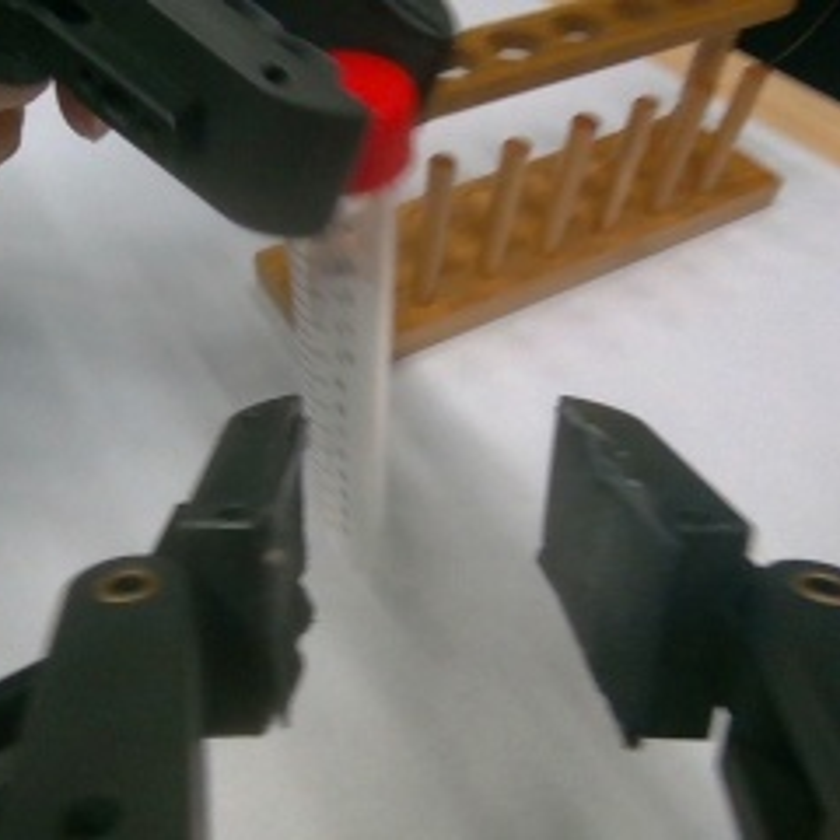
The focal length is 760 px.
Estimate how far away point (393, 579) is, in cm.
23.4
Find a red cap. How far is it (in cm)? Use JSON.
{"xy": [376, 78], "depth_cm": 10.2}
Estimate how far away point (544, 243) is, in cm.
30.4
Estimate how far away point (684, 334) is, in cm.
30.5
